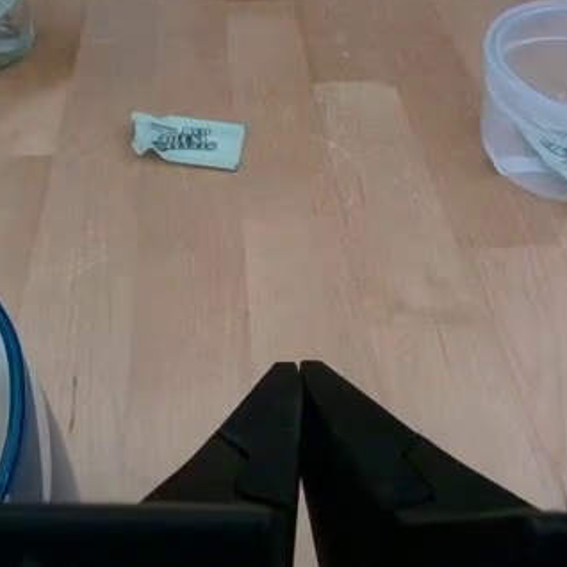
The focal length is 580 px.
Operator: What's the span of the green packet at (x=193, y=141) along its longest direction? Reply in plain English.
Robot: I'd put the green packet at (x=193, y=141) at 2.2 inches.
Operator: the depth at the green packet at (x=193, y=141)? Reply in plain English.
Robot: Roughly 11.6 inches.
